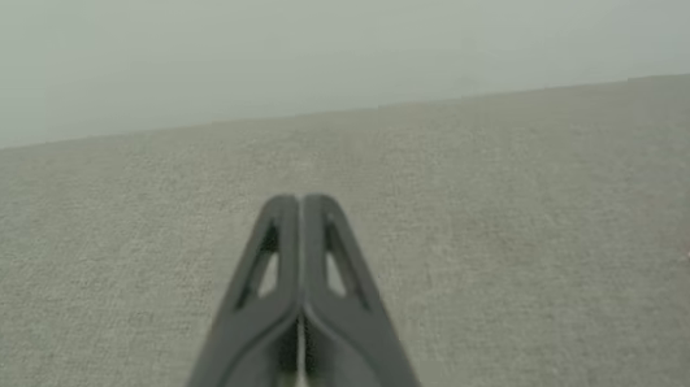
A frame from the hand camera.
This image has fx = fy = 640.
Q1. From the camera's point of view, is point (381, 242) more than 10 centimeters away? Return a boolean.
A1. true

Q2. Between point (619, 160) and point (47, 72), what's closest to the camera? Tell me briefly.
A2. Point (619, 160) is closer.

Q3. Give me the range from the camera to point (446, 68). Report lengths in cm. Tell me briefly.
A3. Looks like 66.8 centimeters.

Q4. For point (115, 35) and point (558, 131), which is farther from the camera? Tell me briefly.
A4. Probably point (115, 35).

